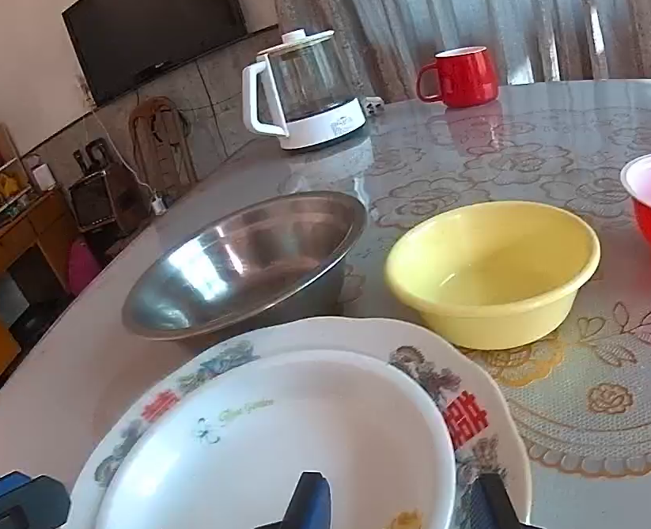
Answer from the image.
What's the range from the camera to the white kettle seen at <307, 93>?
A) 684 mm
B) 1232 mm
A)
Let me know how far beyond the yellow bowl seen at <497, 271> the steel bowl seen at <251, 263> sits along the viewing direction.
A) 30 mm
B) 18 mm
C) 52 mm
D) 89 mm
D)
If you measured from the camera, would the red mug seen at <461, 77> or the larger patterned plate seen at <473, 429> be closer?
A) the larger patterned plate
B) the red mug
A)
